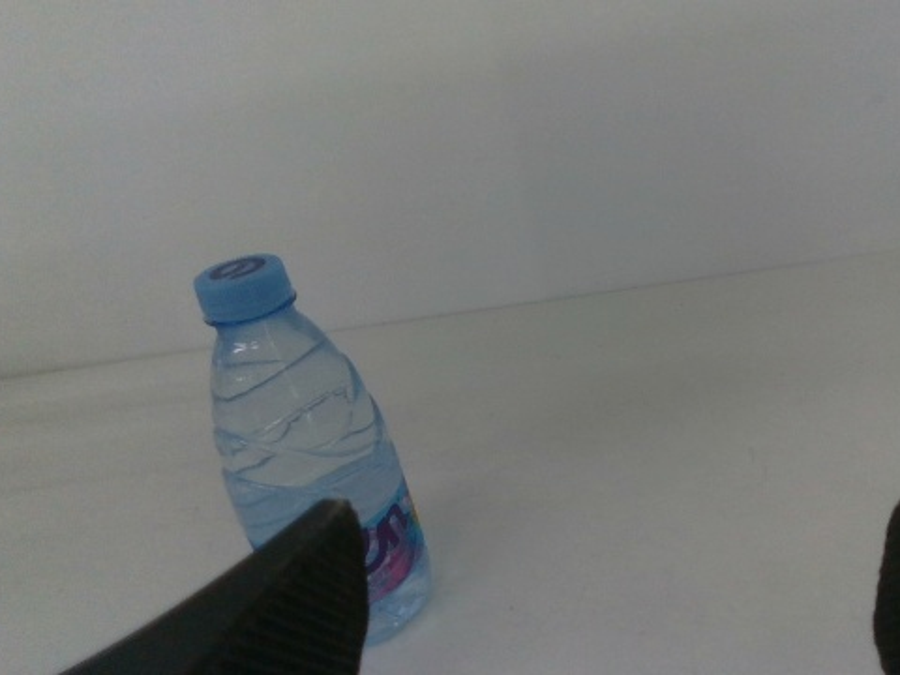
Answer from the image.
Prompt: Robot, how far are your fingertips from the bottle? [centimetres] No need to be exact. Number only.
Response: 22

